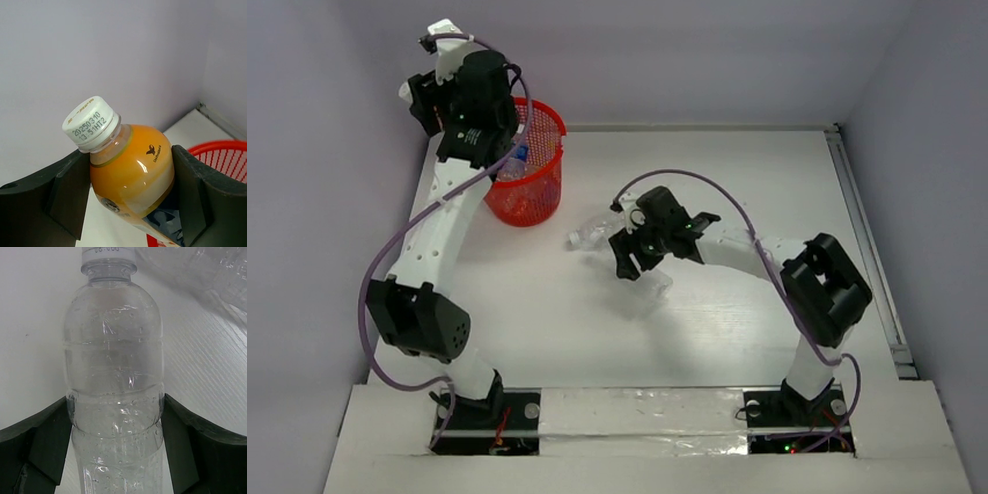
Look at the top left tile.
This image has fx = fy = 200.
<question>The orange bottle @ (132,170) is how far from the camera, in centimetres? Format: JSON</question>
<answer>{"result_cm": 11.0}</answer>
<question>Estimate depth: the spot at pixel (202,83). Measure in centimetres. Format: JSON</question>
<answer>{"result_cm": 58.5}</answer>
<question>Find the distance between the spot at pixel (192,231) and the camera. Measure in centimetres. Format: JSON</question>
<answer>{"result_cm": 9.3}</answer>
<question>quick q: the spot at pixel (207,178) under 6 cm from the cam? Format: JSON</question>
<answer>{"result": false}</answer>
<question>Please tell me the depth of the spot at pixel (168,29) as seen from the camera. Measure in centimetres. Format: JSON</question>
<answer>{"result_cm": 38.8}</answer>
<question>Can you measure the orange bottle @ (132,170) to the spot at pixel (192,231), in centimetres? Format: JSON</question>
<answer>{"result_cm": 4.2}</answer>
